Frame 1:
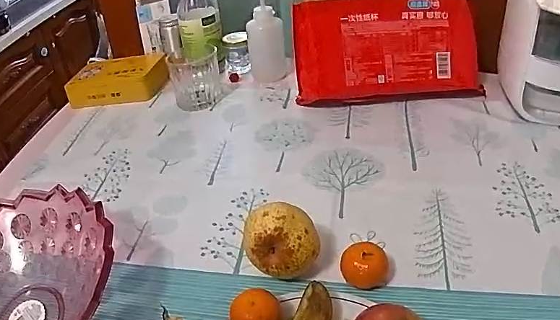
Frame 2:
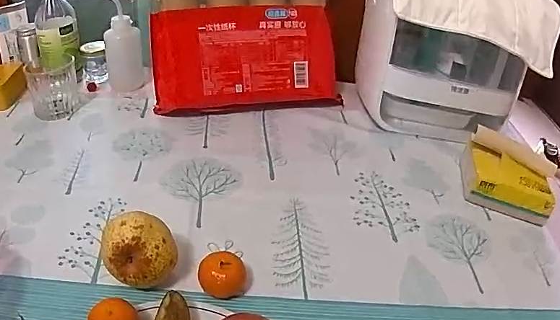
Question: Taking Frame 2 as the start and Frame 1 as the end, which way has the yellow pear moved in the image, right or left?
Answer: right

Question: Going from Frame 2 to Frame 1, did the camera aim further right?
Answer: no

